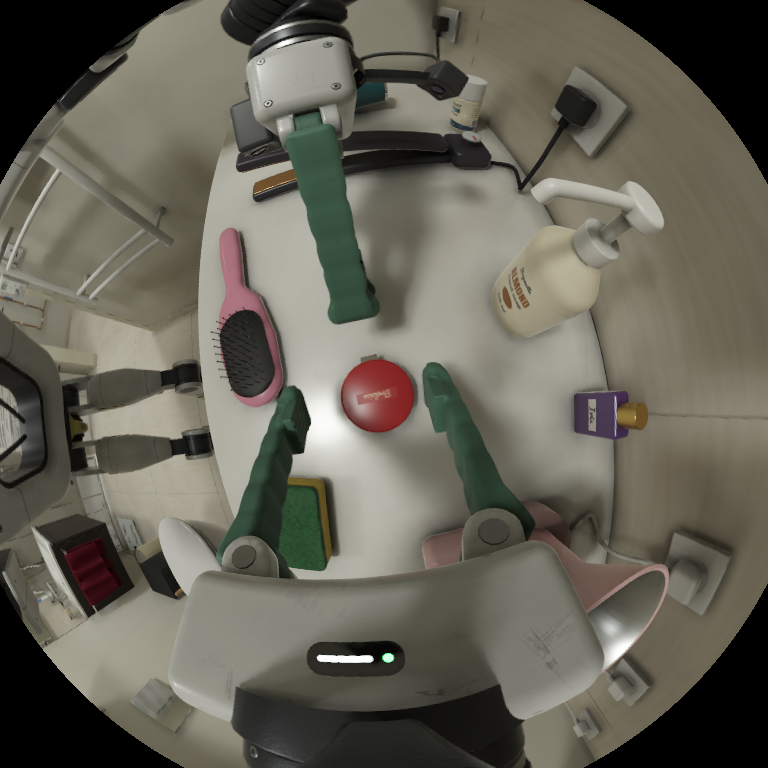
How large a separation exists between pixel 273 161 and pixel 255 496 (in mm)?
329

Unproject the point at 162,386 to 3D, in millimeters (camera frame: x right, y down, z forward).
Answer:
(-650, 7, 572)

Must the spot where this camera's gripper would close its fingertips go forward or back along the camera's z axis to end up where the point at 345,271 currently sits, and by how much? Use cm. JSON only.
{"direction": "back", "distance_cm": 4.0}

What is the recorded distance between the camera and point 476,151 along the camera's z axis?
228 millimetres

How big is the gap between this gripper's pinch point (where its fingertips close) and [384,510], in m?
0.14

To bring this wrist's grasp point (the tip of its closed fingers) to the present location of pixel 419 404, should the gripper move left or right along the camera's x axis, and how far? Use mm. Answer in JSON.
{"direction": "right", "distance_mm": 47}

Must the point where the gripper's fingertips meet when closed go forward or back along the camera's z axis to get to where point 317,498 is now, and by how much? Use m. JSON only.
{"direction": "forward", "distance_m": 0.037}

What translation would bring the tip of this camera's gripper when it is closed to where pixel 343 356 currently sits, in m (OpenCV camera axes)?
(-0.026, -0.035, 0.073)

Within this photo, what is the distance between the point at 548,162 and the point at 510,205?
3.59 inches

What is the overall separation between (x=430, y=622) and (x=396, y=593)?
10mm

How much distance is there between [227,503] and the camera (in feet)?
3.68

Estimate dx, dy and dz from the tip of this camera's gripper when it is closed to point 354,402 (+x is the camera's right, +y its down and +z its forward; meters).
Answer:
(-0.013, 0.008, 0.053)

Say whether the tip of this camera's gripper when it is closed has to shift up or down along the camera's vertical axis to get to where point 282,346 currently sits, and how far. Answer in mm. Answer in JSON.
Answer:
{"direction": "up", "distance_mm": 47}

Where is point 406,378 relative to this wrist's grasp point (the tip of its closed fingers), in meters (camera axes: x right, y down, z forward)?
(0.033, -0.013, 0.052)

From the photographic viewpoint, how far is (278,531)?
91 mm

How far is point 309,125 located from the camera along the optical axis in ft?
0.23

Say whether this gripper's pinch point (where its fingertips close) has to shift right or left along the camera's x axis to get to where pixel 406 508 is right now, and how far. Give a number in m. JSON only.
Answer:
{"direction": "right", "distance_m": 0.036}

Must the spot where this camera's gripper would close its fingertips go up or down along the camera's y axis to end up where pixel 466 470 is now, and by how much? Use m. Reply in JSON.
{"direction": "down", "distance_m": 0.025}

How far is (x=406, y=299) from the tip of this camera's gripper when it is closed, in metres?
0.12

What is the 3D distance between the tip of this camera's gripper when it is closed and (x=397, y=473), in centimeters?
10.5
